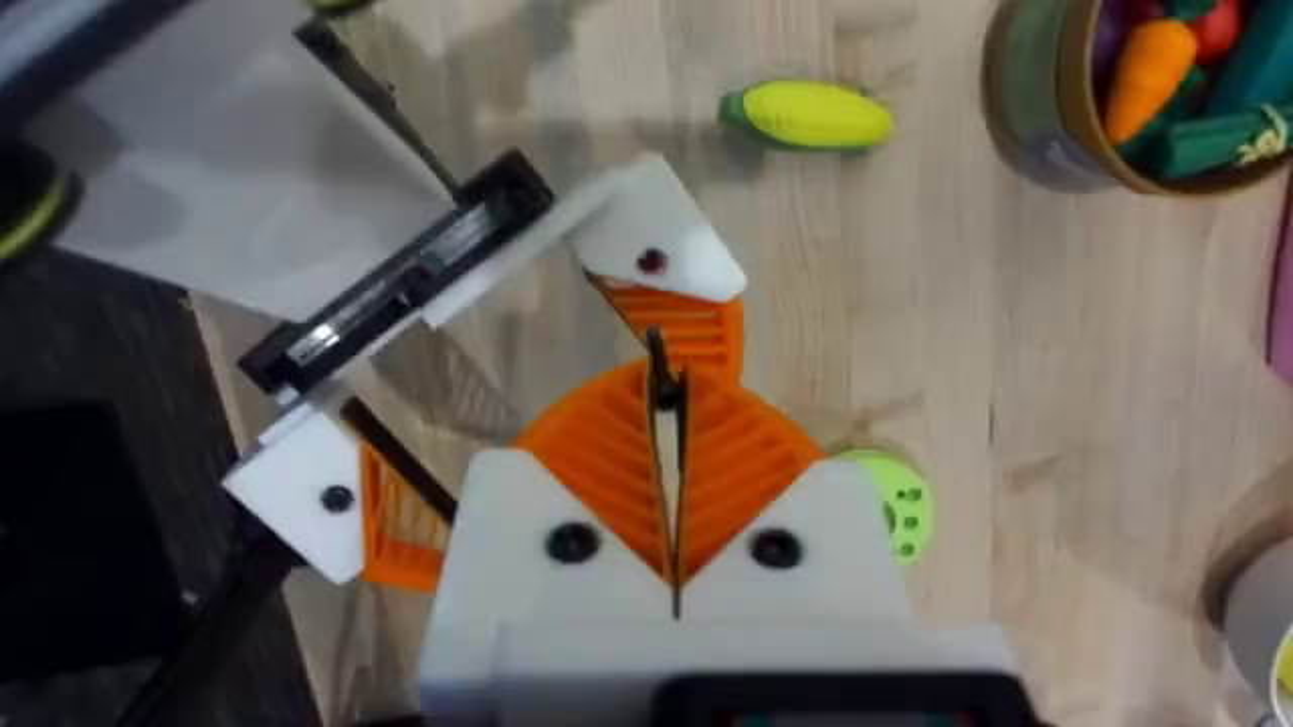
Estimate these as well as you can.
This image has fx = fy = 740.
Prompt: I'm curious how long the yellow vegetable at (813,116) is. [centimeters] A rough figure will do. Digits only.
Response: 9

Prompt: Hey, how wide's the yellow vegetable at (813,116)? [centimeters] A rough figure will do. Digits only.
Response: 4

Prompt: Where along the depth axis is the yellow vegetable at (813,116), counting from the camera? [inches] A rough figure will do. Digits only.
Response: 15

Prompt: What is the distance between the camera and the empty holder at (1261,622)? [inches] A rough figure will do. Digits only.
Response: 19

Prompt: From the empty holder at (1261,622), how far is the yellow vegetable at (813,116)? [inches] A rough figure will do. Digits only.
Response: 17

